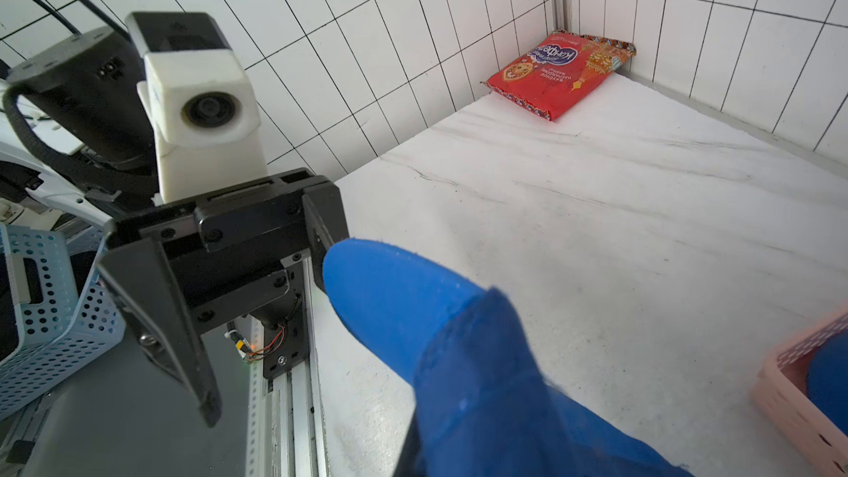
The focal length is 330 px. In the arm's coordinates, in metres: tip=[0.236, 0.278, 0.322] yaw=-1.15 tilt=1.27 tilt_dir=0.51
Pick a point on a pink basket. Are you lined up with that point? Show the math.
Pink basket: at (833, 454)
Spot straight below the gripper: below the image
Gap right in the image ≈ 0.215 m
Gap up in the image ≈ 0.018 m
Image right, in the arm's axes = (cos(yaw), sin(yaw)) = (cos(-1.15), sin(-1.15)) = (0.408, -0.913)
Image up, in the arm's axes = (-sin(yaw), cos(yaw)) = (0.913, 0.408)
Move = gap right * image right + gap up * image up = 0.215 * (0.408, -0.913) + 0.018 * (0.913, 0.408) = (0.104, -0.189) m
Goal = tip + move = (0.236, 0.278) + (0.104, -0.189) = (0.340, 0.089) m
Length of the move = sqrt(0.104^2 + (-0.189)^2) = 0.216 m
Lined up (within 0.02 m)? 0.216 >= 0.02, so no
